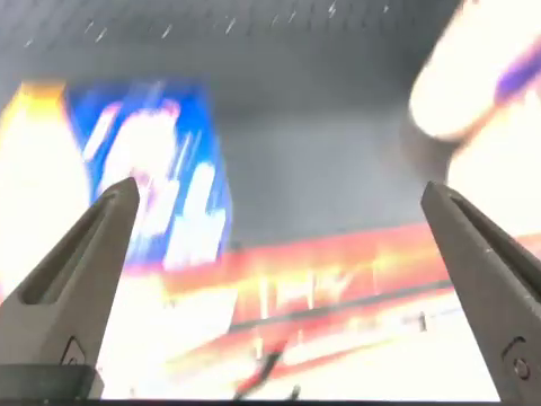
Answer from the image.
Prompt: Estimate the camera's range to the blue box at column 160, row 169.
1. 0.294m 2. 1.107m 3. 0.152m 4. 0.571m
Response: 1

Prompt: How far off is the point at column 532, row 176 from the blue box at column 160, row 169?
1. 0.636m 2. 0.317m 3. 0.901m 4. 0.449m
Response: 2

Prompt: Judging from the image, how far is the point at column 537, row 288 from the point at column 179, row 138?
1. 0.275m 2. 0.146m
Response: 1

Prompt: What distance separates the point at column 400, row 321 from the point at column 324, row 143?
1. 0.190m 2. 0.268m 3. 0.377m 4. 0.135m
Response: 1

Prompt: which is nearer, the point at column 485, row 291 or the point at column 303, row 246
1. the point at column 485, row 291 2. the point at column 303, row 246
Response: 1

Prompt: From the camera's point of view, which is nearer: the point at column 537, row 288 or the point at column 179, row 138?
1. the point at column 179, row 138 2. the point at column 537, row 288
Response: 2

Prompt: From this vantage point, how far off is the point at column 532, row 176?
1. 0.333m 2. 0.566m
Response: 1

